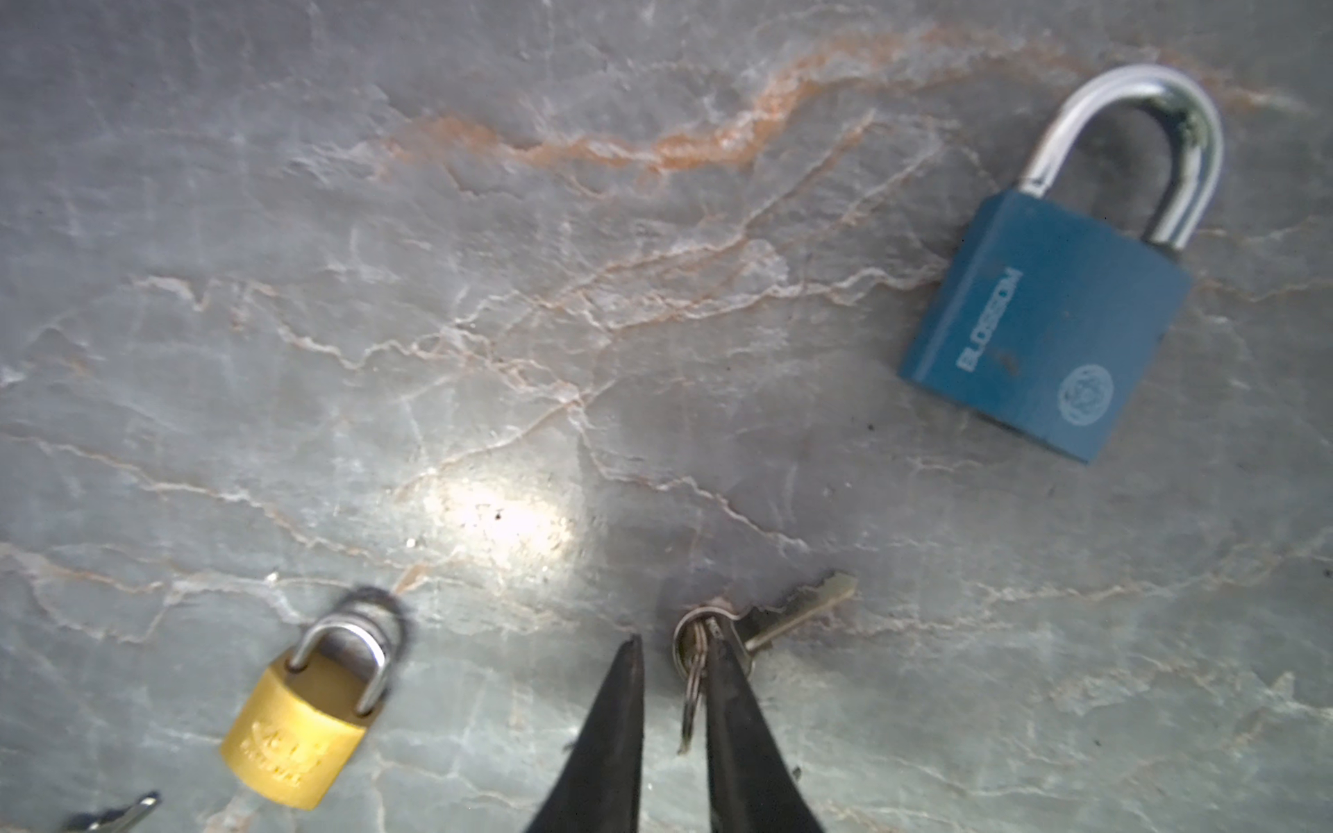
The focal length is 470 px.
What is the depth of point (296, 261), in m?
0.096
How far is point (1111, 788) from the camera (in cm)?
10.8
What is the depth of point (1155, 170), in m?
0.090
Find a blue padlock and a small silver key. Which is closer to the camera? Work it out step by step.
Blue padlock: pixel (1045, 332), depth ≈ 8.1 cm
Small silver key: pixel (797, 613), depth ≈ 10.3 cm
Comparison: 8.1 < 10.3
Closer: blue padlock
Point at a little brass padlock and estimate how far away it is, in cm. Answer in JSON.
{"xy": [296, 736], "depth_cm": 10.0}
